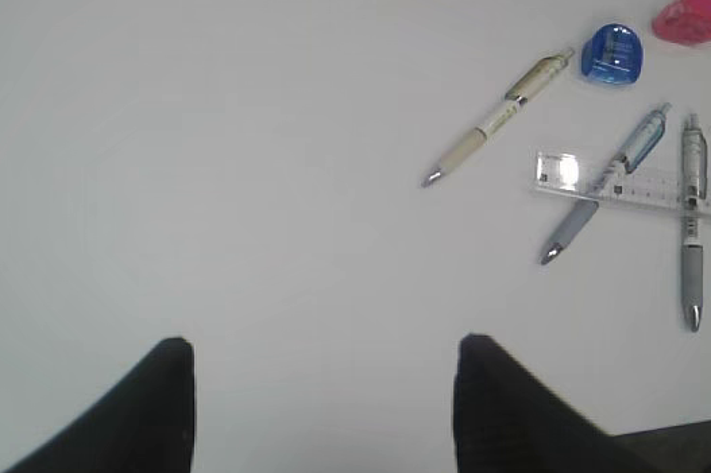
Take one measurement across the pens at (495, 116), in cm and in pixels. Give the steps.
Real size ≈ 14.5 cm
Opposite edges: (421, 185), (567, 50)
Size in pixels = sqrt((567 - 421)^2 + (185 - 50)^2) = 199 px
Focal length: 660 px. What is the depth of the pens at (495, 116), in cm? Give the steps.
Distance from the camera = focal length * real size / size in pixels = 660 * 14.5 / 199 = 48.1 cm
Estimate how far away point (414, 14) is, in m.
0.477
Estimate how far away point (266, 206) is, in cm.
43.7
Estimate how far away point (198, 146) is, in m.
0.446
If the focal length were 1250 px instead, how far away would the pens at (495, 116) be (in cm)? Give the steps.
Distance from the camera = focal length * real size / size in pixels = 1250 * 14.5 / 199 = 91.1 cm
